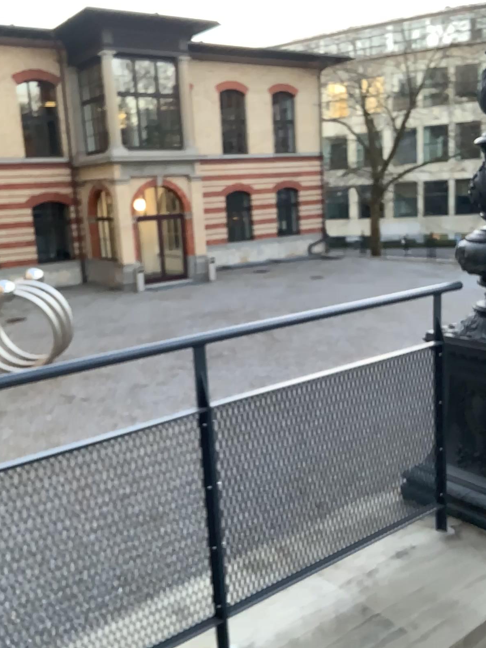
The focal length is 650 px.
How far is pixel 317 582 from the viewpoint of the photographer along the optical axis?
235 cm

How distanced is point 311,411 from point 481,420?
0.89 metres

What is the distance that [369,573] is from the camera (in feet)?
7.88

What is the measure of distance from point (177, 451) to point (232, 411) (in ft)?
0.68

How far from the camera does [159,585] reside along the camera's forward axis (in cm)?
189

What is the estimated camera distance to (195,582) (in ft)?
6.47

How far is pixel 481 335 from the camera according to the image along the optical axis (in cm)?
259

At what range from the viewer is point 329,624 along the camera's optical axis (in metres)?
2.14

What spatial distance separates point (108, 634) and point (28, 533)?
423 mm

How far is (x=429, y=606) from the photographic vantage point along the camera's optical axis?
7.26ft

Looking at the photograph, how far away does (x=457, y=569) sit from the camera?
2401 millimetres

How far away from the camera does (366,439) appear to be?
235 centimetres

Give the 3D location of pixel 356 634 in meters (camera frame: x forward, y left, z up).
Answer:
(2.10, -0.36, -0.98)

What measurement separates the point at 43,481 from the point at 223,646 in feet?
2.66

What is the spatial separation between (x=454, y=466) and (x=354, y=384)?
30.4 inches

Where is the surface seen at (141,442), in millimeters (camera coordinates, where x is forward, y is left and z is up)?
(1784, 275, -320)

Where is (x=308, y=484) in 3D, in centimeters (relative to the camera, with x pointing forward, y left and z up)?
(220, -22, -54)
